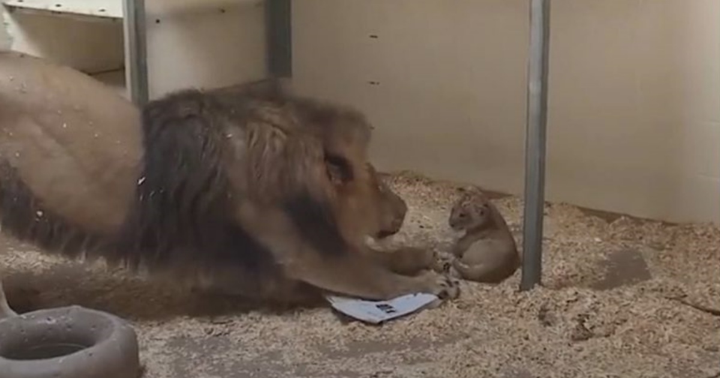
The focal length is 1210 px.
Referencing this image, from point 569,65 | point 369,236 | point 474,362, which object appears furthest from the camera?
point 569,65

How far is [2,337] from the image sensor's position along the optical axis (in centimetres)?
242

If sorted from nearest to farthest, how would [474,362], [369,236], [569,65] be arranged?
[474,362] < [369,236] < [569,65]

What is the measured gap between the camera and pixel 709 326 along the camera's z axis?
2699 mm

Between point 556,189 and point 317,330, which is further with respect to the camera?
point 556,189

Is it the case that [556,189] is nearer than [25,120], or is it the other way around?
[25,120]

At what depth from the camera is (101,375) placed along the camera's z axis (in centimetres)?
229

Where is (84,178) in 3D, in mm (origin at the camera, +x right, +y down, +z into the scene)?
(-613, -23, 2688)

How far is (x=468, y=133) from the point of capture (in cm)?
401

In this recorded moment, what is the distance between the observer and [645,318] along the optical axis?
2.72m

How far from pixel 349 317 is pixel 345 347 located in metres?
0.14

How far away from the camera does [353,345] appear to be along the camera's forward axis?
266 centimetres

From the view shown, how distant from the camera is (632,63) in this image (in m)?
3.56

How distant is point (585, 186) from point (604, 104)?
0.27 metres

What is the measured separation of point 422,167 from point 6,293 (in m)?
1.61

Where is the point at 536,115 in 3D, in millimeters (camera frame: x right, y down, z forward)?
(406, -169, 2781)

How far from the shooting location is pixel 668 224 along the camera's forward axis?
11.7 ft

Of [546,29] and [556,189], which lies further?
[556,189]

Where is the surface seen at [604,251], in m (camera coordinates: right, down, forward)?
(0.67, 0.17, 3.30)

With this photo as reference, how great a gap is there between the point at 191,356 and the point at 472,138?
1.65 metres

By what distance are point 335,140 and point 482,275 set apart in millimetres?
491

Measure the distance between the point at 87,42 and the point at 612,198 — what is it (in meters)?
1.85

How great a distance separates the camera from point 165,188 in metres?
2.73
